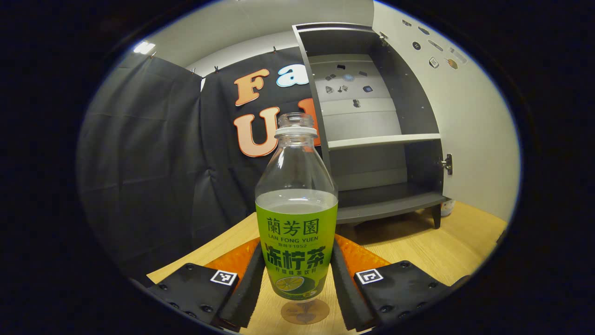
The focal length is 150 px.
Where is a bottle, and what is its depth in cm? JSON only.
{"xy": [296, 192], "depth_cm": 9.3}
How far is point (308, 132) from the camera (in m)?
0.110
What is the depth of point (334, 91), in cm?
58.6
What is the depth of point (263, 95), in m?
0.792
